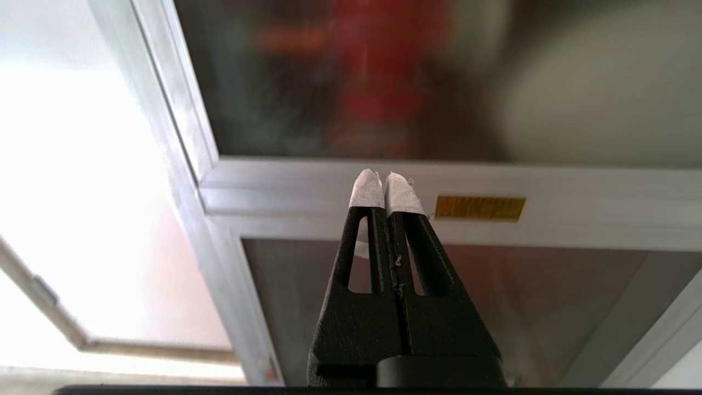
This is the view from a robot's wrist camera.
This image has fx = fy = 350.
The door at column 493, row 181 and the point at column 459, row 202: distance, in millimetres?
41 millimetres
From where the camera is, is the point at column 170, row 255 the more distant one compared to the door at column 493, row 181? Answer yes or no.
Yes
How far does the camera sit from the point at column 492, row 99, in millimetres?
320 millimetres
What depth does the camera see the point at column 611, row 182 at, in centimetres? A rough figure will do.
36 centimetres
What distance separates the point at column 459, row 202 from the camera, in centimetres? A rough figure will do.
38 centimetres
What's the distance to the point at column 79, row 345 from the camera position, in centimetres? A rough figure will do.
107 centimetres
